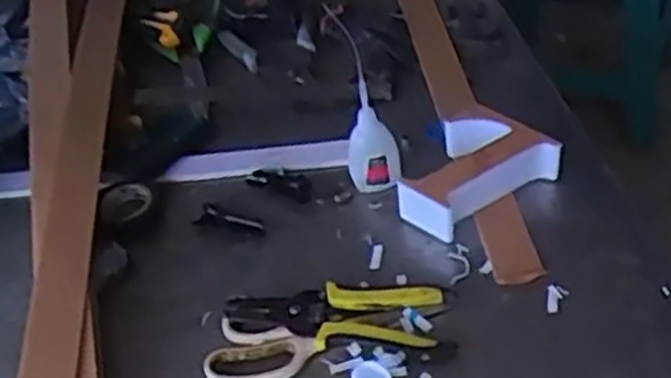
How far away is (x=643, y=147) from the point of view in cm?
197.0

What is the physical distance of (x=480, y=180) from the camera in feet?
2.385

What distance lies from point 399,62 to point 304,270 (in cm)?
31.8

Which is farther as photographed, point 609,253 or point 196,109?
point 196,109

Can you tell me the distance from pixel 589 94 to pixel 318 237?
1288 mm

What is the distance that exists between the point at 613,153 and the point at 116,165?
4.502 feet

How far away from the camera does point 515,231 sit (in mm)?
736

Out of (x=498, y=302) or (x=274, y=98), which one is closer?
(x=498, y=302)

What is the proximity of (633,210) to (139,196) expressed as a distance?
0.438 m

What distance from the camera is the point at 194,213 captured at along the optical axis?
2.584 feet

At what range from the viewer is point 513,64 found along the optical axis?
2.910ft

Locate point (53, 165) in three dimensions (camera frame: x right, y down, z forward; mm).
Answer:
(-269, -22, 874)

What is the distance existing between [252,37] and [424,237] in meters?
0.336

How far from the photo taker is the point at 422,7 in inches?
48.30

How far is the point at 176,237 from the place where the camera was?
771 millimetres

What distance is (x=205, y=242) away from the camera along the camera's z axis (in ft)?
2.507

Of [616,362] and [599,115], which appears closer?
[616,362]

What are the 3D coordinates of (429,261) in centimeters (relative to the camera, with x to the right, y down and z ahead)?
(7.8, 6.0, 72.5)

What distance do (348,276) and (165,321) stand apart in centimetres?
14.9

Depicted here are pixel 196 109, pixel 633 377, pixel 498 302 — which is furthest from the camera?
pixel 196 109

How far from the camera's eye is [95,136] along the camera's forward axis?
2.968 ft

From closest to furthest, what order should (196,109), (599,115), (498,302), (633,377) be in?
(633,377) < (498,302) < (196,109) < (599,115)

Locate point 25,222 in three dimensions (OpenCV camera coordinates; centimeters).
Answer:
(-27.0, 3.0, 80.0)
